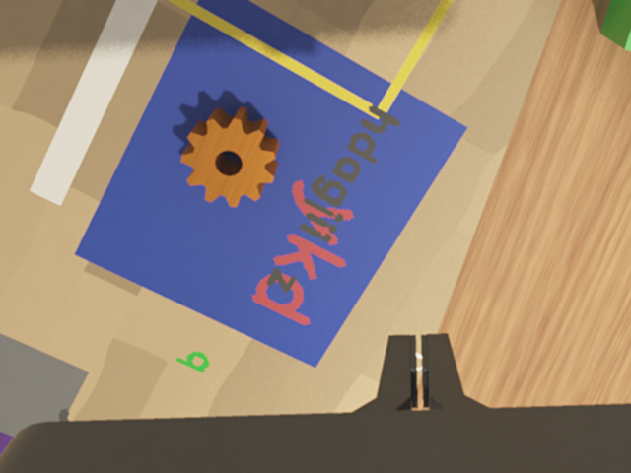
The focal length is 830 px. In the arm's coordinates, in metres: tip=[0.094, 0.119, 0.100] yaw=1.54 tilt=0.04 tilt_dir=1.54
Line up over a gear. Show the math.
Gear: at (225, 169)
Spot straight below the gripper: (399, 178)
Error right in the picture ~ -0.056 m
Error up in the picture ~ 0.009 m
Picture right, in the arm's axes = (cos(yaw), sin(yaw)) = (cos(1.54), sin(1.54)) = (0.031, 1.000)
Picture up, in the arm's axes = (-sin(yaw), cos(yaw)) = (-1.000, 0.031)
Move = error right * picture right + error up * picture up = -0.056 * (0.031, 1.000) + 0.009 * (-1.000, 0.031) = (-0.011, -0.056) m
Target = tip + move = (0.094, 0.119) + (-0.011, -0.056) = (0.083, 0.063) m
Length of the move = sqrt((-0.011)**2 + (-0.056)**2) = 0.057 m
Already lined up (within 0.02 m)? 0.057 >= 0.02, so no
